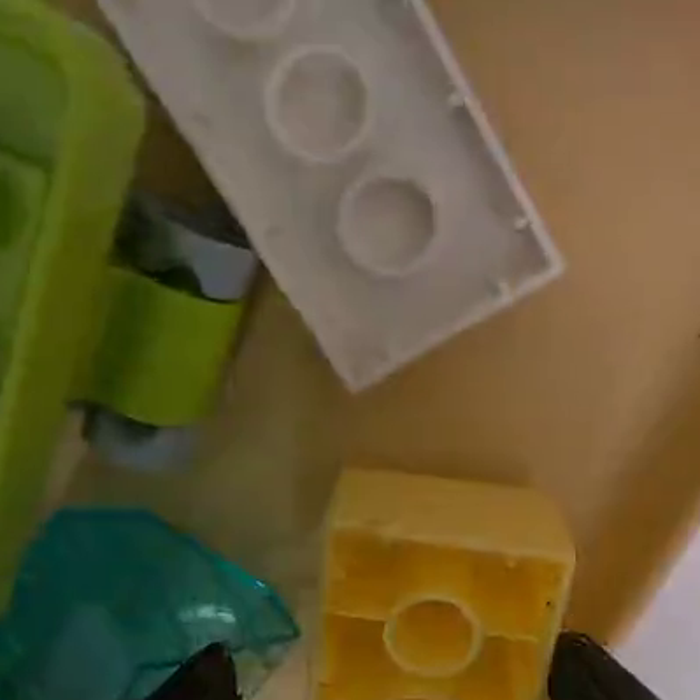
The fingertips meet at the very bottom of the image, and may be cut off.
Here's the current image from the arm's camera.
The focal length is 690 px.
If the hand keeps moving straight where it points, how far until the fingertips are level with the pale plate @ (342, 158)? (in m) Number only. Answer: 0.020
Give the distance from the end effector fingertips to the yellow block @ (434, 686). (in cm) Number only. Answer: 0.5
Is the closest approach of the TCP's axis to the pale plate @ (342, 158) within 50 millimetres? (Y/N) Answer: N
